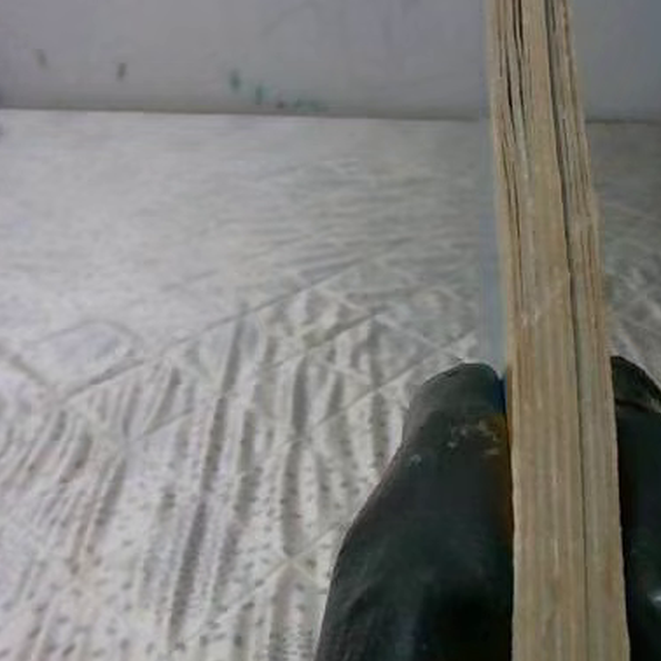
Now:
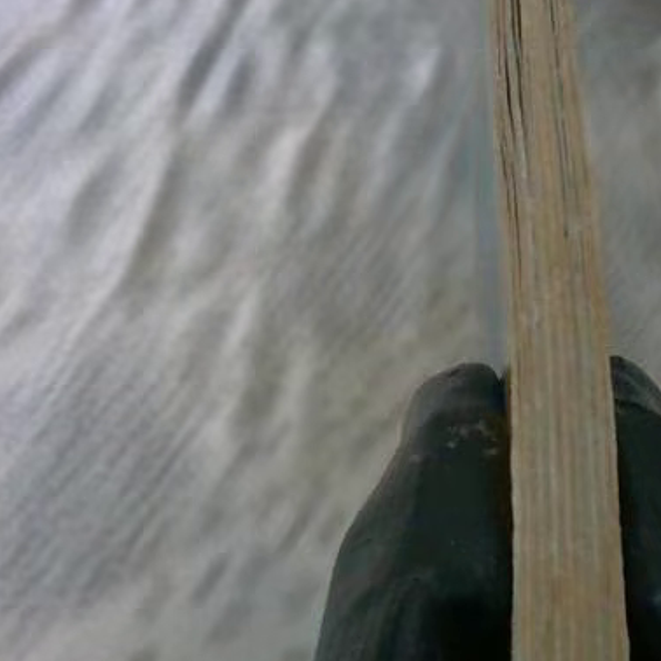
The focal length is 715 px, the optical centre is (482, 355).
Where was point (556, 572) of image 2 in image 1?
moved
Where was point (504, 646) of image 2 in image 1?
on the gripper
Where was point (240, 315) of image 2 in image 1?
out of view
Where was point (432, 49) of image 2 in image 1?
hidden
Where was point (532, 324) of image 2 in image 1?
moved
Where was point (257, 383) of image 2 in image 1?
out of view
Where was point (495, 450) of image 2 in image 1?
on the gripper
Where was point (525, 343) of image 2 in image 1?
moved
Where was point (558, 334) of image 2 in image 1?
moved
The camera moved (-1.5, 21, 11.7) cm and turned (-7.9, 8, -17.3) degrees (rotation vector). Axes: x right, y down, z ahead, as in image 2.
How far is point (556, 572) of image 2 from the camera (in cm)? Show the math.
In image 1: it moved, so can't triangulate
Depth by eye: about 6.0 cm
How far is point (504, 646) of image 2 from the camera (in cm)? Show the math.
In image 1: it moves with the camera, so can't triangulate
Depth by eye: about 5.9 cm
